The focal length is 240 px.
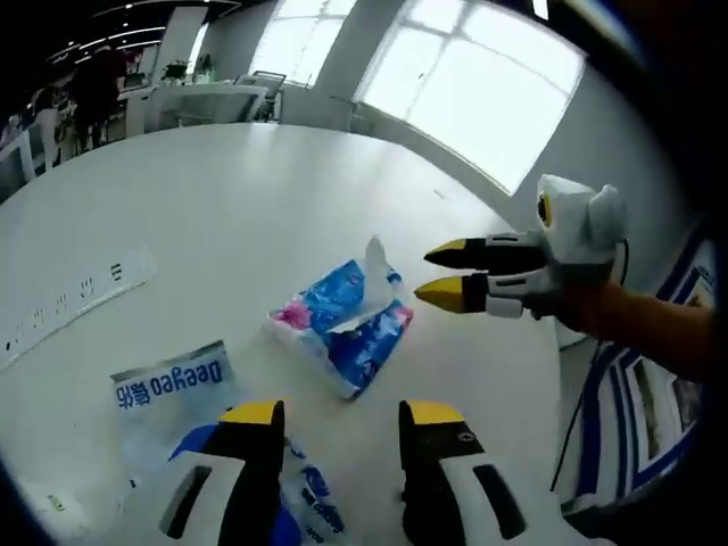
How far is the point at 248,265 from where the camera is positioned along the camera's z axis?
0.249 m

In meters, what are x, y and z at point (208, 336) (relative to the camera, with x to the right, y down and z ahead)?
(-0.130, 0.043, 0.185)

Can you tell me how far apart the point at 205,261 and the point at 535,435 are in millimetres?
486

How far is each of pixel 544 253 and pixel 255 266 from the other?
0.986 ft

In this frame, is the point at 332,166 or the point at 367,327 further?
the point at 332,166

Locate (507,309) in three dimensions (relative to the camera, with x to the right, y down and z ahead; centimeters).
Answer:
(13.1, 1.8, 17.5)

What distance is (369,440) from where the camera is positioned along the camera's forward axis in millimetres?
177

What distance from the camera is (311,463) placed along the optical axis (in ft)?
0.480

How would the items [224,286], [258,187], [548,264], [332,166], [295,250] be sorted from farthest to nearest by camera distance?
[332,166]
[258,187]
[295,250]
[224,286]
[548,264]

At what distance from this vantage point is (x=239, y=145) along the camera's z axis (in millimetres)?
454

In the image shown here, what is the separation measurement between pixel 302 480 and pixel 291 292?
17.9 centimetres

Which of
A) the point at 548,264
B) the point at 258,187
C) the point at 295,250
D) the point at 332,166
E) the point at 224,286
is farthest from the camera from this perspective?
the point at 332,166

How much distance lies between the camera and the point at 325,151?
563 millimetres

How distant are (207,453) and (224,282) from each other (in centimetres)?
19.8

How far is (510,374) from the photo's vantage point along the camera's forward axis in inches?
11.03

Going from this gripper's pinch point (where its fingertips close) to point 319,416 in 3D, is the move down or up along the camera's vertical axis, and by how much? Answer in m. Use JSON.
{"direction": "down", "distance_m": 0.055}

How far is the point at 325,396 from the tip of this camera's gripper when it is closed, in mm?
82

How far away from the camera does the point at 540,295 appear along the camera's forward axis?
0.525 ft

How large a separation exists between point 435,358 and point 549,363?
30.3 cm

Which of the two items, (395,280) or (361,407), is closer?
(361,407)

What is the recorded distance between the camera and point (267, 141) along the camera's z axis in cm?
50.8

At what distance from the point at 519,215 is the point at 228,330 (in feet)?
6.665

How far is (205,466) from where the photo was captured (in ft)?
0.158

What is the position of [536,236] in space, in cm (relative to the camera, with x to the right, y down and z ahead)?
(18.7, -5.4, 19.2)

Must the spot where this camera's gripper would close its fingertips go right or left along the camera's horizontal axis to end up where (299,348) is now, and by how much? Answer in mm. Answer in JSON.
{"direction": "left", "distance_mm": 45}

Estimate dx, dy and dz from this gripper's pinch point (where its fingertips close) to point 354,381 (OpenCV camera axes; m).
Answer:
(0.003, 0.030, 0.073)

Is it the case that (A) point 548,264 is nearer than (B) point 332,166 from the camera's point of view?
Yes
